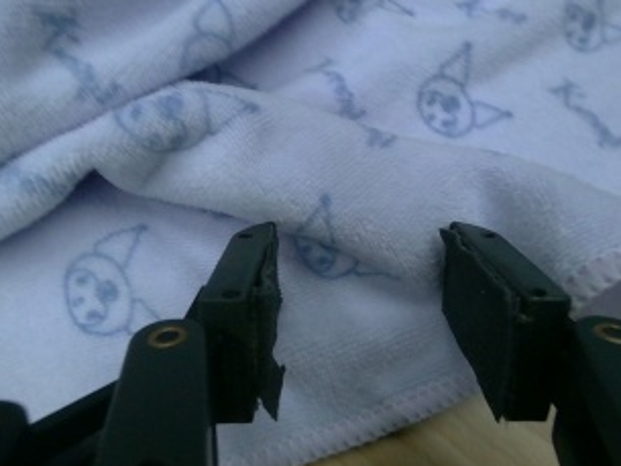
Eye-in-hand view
> How far does the camera sit from the surface at (546, 82)?
Options: 0.15 metres | 0.24 metres
0.15 metres
> What's the distance to the surface at (186, 68) from the camera position?
Options: 0.13 metres | 0.09 metres
0.13 metres
> Estimate the distance between the camera and the towel at (404, 76).
Options: 1.13 metres | 0.29 metres | 0.14 metres | 0.57 metres
0.14 metres
> how about the surface at (404, 263), is it farther than 0.24 metres from the camera
Options: Yes | No
No
> Where along the depth axis is the surface at (220, 241), counting from the camera?
Options: 0.12 metres | 0.26 metres | 0.55 metres
0.12 metres
> How far does the camera sit from the surface at (19, 196)?
Options: 0.05 metres | 0.11 metres | 0.02 metres
0.11 metres
> At what distance from the camera does the surface at (505, 249) appear?
Options: 0.09 metres | 0.03 metres | 0.05 metres
0.09 metres
